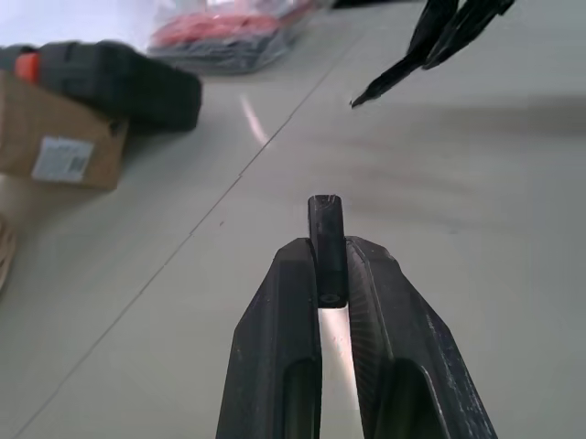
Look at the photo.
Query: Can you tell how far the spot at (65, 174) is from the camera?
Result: approx. 13.2 in
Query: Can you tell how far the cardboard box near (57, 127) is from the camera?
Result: approx. 12.8 in
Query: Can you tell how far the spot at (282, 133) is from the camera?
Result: approx. 15.7 in
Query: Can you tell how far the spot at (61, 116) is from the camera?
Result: approx. 13.0 in
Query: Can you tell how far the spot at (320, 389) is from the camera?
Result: approx. 2.5 in
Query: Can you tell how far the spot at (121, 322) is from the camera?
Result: approx. 10.2 in
